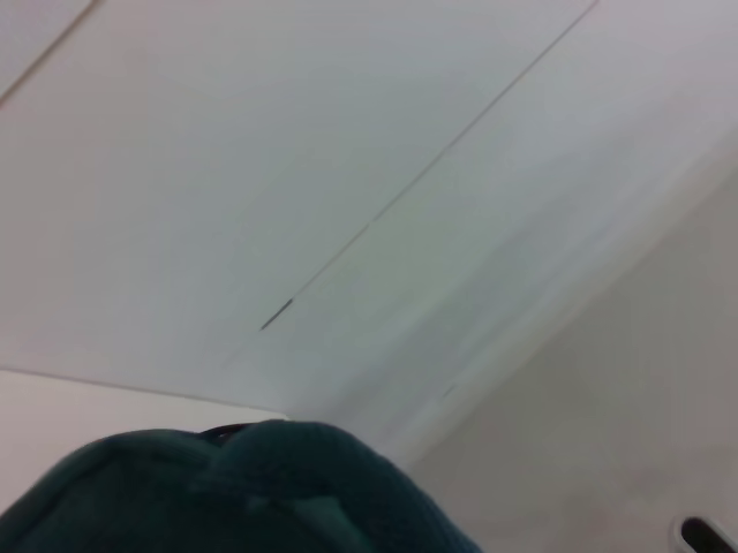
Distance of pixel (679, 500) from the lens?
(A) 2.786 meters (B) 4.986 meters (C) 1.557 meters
(C)
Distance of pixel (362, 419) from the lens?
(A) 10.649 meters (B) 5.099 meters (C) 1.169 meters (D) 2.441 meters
(C)
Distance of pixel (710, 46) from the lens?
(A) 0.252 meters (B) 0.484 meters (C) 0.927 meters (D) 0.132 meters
(C)
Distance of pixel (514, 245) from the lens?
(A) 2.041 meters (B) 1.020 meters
(B)
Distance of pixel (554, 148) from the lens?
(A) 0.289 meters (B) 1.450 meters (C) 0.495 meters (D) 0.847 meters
(D)
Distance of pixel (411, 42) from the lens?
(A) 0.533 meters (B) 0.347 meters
(A)
